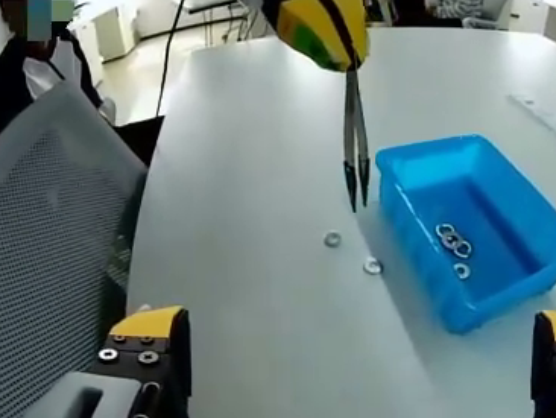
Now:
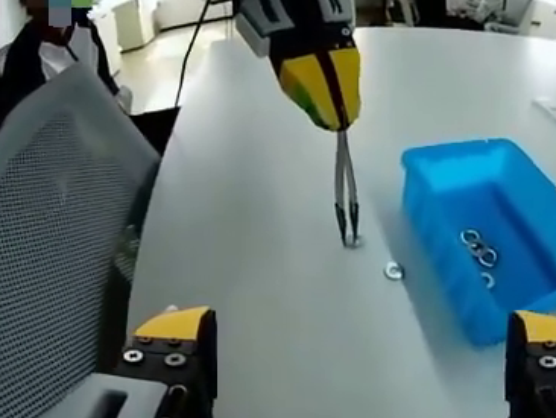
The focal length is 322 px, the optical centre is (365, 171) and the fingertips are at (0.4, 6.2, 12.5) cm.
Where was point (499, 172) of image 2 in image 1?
[472, 167]
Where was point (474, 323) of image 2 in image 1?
[450, 311]
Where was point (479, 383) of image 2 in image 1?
[457, 370]
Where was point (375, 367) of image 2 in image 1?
[357, 357]
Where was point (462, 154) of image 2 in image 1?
[435, 152]
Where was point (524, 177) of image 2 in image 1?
[497, 171]
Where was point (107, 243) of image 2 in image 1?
[99, 255]
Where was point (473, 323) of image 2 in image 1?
[448, 311]
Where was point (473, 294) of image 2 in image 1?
[448, 284]
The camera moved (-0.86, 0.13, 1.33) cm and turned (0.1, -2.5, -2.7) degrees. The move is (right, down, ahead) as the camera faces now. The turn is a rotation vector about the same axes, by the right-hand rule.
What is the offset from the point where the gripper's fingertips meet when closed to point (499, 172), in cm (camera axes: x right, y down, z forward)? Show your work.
Same point in image 1: (472, 167)
Lens distortion: too large to triangulate
Depth by eye ≈ 30.9 cm
Right of the camera ≈ 13.6 cm
Down from the camera ≈ 0.1 cm
Offset = (right, down, depth) − fingertips = (13.6, 0.1, 30.9) − (0.4, 6.2, 12.5) = (13.2, -6.1, 18.4) cm
Between the fingers? no
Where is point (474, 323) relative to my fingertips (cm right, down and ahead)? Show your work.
Same point in image 1: (450, 311)
Lens distortion: too large to triangulate
Depth by eye ≈ 18.3 cm
Right of the camera ≈ 7.1 cm
Down from the camera ≈ 9.8 cm
Offset = (right, down, depth) − fingertips = (7.1, 9.8, 18.3) − (0.4, 6.2, 12.5) = (6.7, 3.6, 5.8) cm
Between the fingers? no
